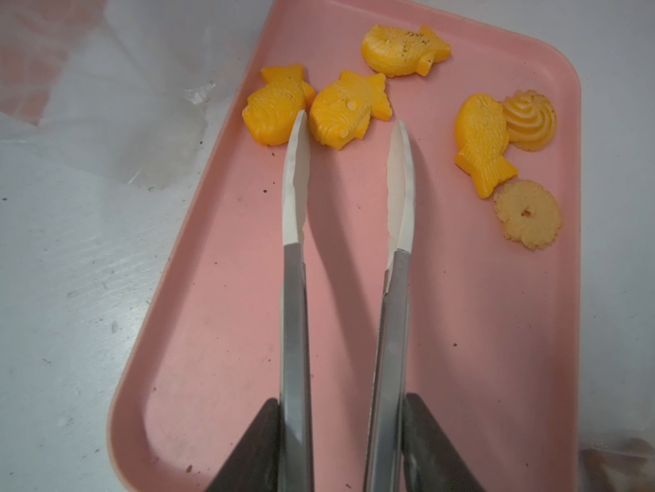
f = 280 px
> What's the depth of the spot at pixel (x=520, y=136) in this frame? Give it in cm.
19.5cm
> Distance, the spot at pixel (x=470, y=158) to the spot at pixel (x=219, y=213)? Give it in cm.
16.1cm
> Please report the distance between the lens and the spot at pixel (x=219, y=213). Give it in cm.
16.4cm
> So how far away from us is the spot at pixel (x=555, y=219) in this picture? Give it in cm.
17.8cm
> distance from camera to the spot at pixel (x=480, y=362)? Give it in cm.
15.1cm
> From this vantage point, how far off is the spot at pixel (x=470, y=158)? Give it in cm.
18.0cm
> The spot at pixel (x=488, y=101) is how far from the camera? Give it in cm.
19.0cm
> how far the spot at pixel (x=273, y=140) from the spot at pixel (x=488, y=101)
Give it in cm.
14.6cm
